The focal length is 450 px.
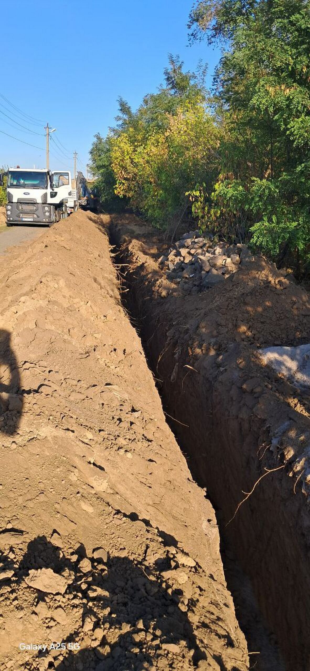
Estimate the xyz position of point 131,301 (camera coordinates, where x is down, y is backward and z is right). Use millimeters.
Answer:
(-930, -12531, -640)

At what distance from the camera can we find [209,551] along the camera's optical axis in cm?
453

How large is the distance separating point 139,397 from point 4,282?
4062mm

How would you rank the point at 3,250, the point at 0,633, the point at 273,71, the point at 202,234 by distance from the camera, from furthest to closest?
the point at 3,250 > the point at 202,234 > the point at 273,71 > the point at 0,633

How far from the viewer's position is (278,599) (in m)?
4.72

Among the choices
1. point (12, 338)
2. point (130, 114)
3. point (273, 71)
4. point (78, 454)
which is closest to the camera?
point (78, 454)

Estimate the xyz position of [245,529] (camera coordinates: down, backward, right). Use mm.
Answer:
(2325, -5438, 1088)

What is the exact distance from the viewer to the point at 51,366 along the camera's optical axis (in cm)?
532

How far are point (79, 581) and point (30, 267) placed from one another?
668 centimetres

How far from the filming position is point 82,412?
15.5 ft

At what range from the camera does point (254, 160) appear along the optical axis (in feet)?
33.0

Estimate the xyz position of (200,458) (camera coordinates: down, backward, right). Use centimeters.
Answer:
(183, -675, 68)

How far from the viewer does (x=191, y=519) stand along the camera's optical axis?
182 inches

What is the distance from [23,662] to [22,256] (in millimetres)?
9430

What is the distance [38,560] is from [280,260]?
28.0 feet

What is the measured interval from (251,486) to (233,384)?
55.3 inches

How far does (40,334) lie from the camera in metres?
5.94

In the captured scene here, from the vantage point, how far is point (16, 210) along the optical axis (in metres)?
19.5

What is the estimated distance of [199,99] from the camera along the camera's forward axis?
16.4m

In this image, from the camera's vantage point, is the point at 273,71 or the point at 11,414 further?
the point at 273,71

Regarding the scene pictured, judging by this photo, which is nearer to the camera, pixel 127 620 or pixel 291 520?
pixel 127 620

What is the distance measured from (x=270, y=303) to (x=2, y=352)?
179 inches

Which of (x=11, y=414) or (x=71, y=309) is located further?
(x=71, y=309)
